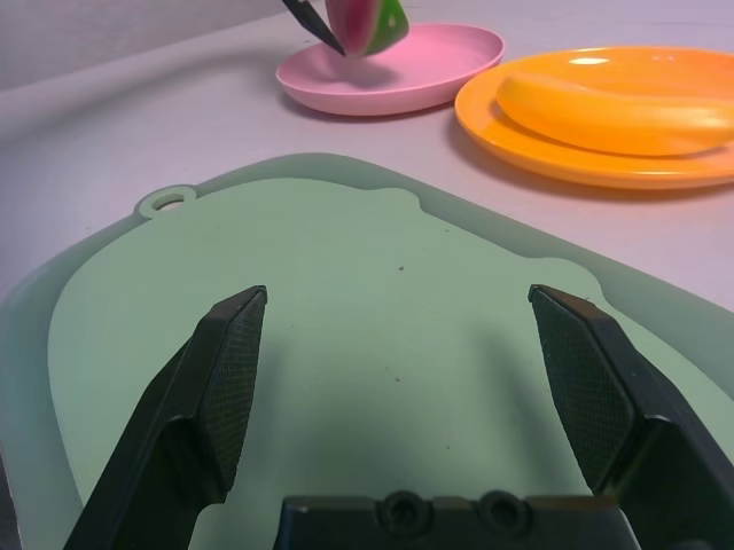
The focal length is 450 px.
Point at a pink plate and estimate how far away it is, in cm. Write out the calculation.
Pixel: (421, 73)
Edge pixels: (287, 93), (503, 50)
Apparent size = √((503 - 287)² + (93 - 50)²) = 220 px
Real size ≈ 18.2 cm
Depth = focal length · real size / apparent size = 450 · 18.2 / 220 = 37.2 cm
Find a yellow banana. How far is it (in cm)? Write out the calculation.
Pixel: (577, 115)
Edge pixels: (610, 151), (618, 94)
Apparent size = √((618 - 610)² + (151 - 94)²) = 58 px
Real size ≈ 3.0 cm
Depth = focal length · real size / apparent size = 450 · 3.0 / 58 = 23.3 cm
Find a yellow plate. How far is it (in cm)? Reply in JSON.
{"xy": [646, 69], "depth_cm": 32.5}
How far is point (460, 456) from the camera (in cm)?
14.2
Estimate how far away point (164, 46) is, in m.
0.643
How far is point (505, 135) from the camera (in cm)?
28.2
